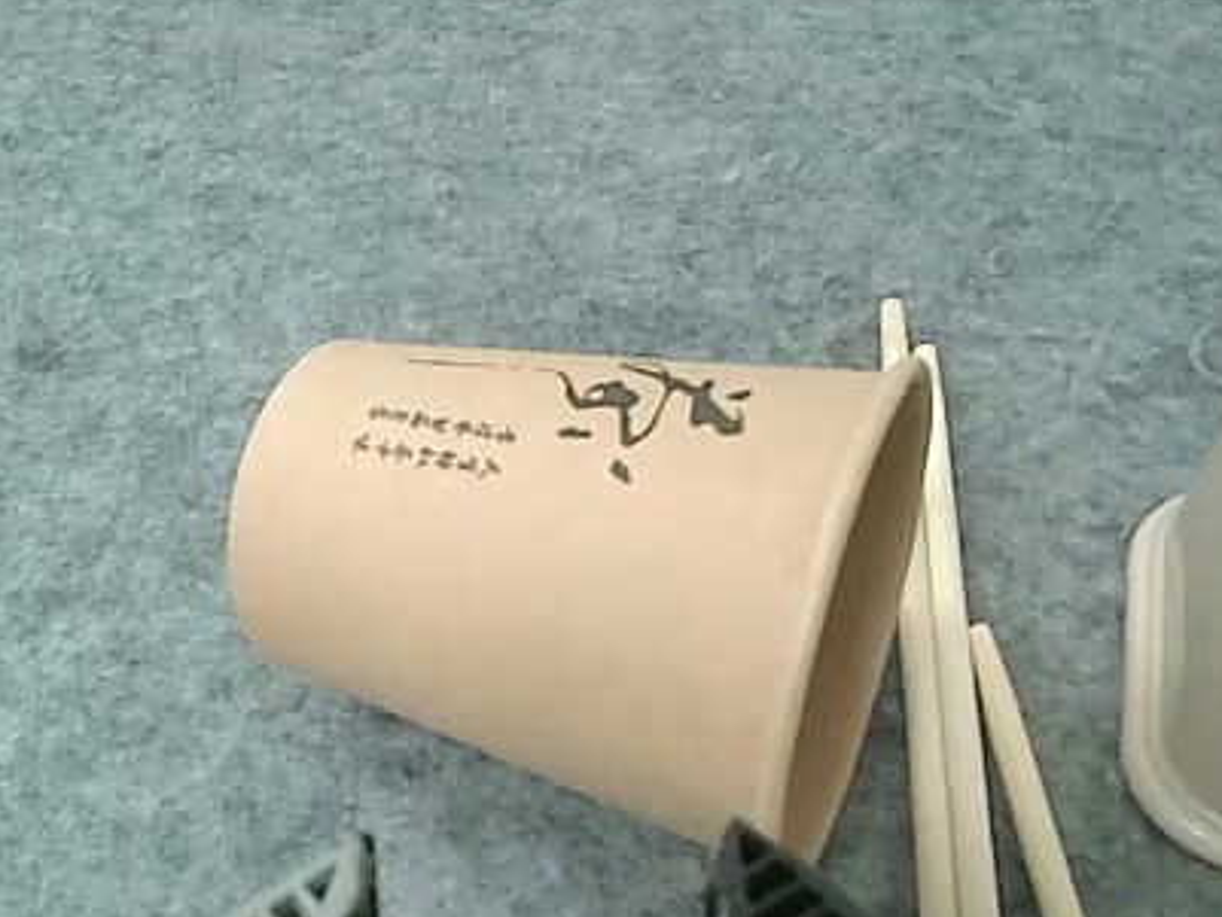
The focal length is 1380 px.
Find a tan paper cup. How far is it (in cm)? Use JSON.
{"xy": [607, 571], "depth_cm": 15.5}
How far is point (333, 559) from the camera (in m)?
0.18
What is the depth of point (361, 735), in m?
0.22
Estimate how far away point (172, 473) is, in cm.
25.7
